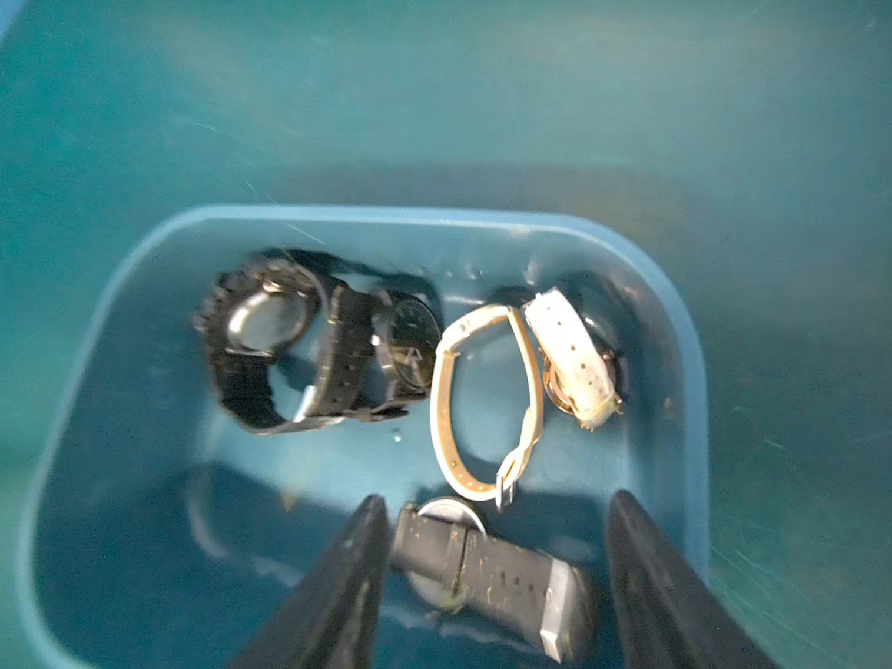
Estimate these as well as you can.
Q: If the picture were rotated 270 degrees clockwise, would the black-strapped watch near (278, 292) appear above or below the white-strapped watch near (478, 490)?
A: below
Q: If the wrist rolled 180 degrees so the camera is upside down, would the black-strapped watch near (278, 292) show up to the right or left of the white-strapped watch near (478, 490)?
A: right
